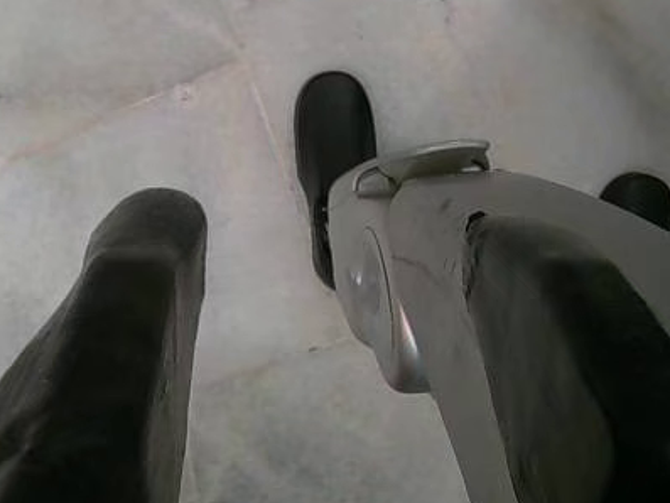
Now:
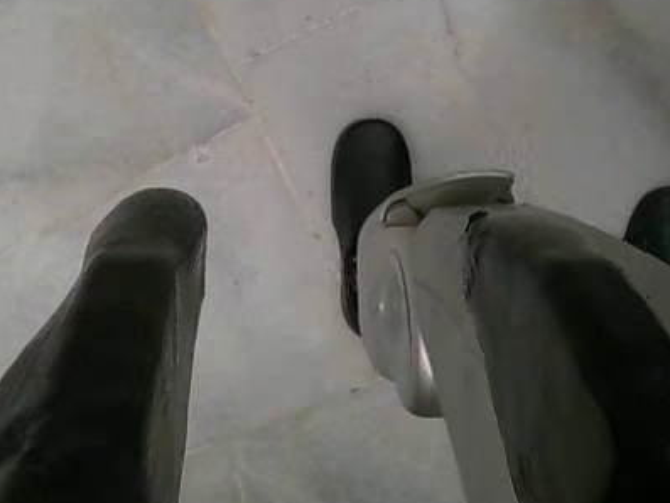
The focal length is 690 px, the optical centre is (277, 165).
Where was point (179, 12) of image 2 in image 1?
out of view
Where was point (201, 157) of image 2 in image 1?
[185, 96]
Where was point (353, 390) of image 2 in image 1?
[312, 349]
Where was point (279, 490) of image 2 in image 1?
[226, 448]
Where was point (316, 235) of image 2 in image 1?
[292, 187]
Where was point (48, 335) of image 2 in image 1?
on the gripper
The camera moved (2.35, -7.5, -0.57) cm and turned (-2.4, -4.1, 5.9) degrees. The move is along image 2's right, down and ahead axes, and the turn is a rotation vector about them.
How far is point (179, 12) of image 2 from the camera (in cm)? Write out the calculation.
In image 1: out of view, so can't triangulate
Estimated depth ≈ 61.4 cm
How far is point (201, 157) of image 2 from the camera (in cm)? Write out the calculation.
In image 1: (185, 96)
Lens distortion: small
Without the rotation = (185, 96) rotated by (2.4, 4.1, -5.9) degrees = (226, 75)
Disparity in y = 75 − 157 = -82 px
Pixels from centre = 75 − 165 = -90 px
Depth = (focal length × move down − pixels from centre × move ahead) / disparity = (690 × (-7.5) − (-90) × (-0.57)) / (-82) = (-5175 − 51.3) / (-82) = -5226.3 / (-82) = 63.7 cm
